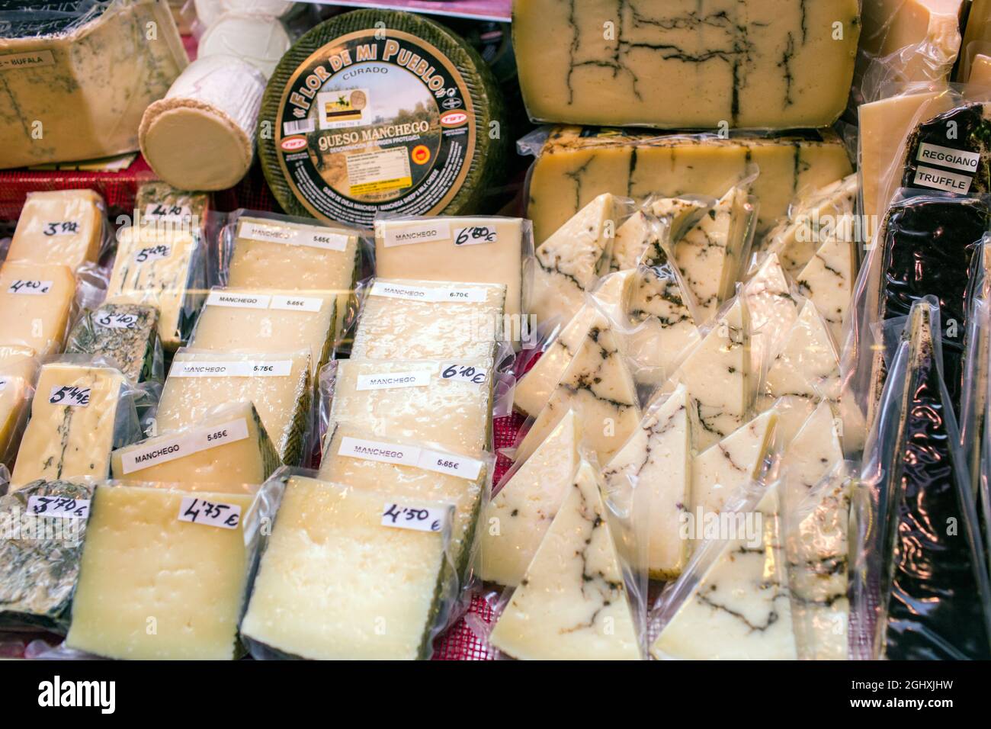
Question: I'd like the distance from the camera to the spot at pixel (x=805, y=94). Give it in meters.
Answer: 0.926 meters

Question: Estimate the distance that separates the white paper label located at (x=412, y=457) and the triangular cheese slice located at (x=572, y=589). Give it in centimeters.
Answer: 12.9 centimeters

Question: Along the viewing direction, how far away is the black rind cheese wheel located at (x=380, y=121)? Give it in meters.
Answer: 1.003 meters

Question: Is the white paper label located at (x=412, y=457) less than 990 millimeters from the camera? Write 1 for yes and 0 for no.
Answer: 1

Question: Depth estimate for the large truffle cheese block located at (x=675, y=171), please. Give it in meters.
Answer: 0.955 meters

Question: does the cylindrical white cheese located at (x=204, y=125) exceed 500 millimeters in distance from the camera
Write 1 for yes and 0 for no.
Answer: 1

